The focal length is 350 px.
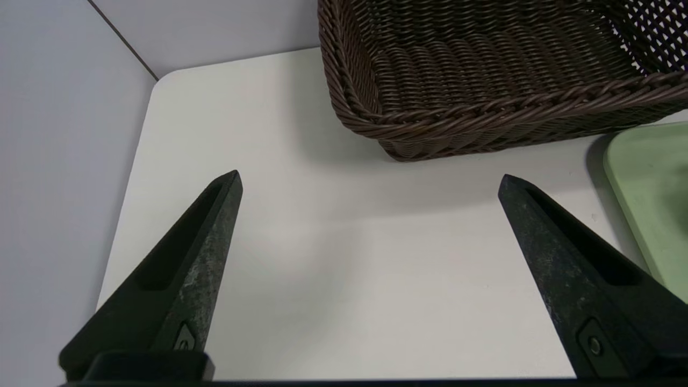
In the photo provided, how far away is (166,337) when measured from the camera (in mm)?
65

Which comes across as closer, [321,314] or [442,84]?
[321,314]

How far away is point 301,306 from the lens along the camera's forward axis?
267mm

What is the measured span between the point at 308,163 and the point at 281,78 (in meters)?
0.116

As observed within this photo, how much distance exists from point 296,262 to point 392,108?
0.164 metres

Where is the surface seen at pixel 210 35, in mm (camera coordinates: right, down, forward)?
(-141, -169, 374)

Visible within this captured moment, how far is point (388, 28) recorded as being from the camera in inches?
13.73

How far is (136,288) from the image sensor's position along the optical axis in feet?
0.236

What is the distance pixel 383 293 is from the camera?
0.262 metres

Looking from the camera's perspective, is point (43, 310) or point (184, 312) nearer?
point (184, 312)

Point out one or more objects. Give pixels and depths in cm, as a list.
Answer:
- dark basket [484,81]: 32.2 cm

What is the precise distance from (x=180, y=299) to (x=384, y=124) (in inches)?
6.30

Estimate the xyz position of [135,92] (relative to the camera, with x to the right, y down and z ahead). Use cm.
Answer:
(-22.6, -10.9, 37.9)

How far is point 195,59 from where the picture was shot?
15.77 inches

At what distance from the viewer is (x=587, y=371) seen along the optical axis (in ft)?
0.255

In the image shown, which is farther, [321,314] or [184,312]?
[321,314]

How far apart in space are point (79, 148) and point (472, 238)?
1.118ft

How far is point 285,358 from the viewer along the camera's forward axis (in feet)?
0.827
